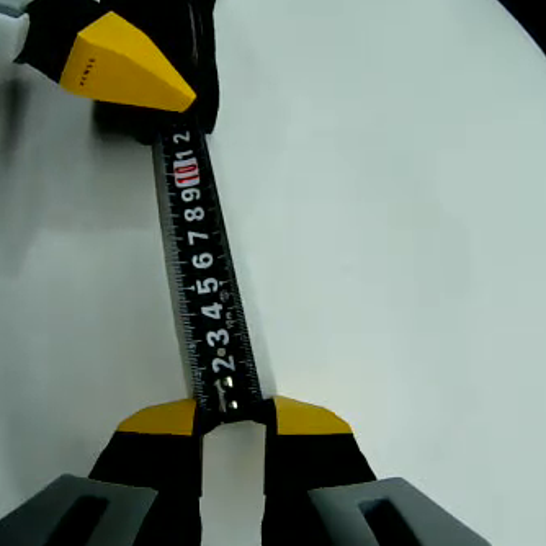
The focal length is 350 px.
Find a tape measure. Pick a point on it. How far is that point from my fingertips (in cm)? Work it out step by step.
Where the fingertips would meet: at (244, 386), depth ≈ 12.5 cm
Tape measure: at (206, 296), depth ≈ 11.8 cm
Ahead = object depth - fingertip depth = 11.8 - 12.5 = -0.7 cm
Right of the fingertips ≈ -1.3 cm
Down from the fingertips ≈ -3.8 cm
Total distance = √(ahead² + right² + down²) = √((-0.7)² + (-1.3)² + (-3.8)²) = 4.1 cm
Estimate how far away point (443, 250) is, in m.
0.146
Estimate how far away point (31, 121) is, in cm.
17.6
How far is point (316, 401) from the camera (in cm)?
12.5
